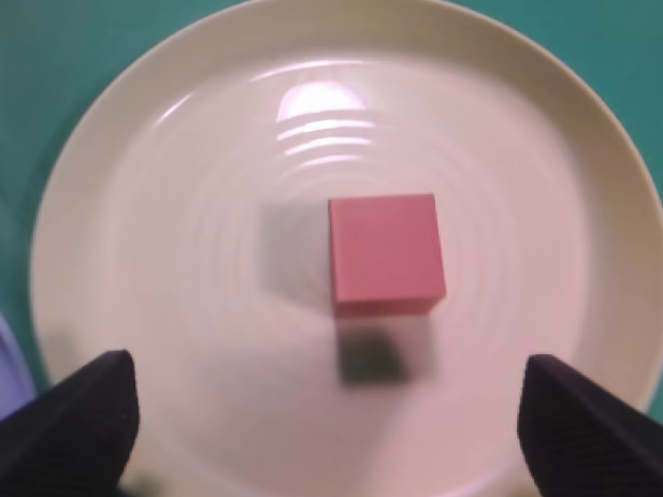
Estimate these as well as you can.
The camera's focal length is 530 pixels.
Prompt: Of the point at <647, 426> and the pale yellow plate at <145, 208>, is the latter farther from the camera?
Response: Yes.

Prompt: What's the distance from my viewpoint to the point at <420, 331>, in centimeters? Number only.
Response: 21.1

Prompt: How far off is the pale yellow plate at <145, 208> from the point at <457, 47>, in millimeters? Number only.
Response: 157

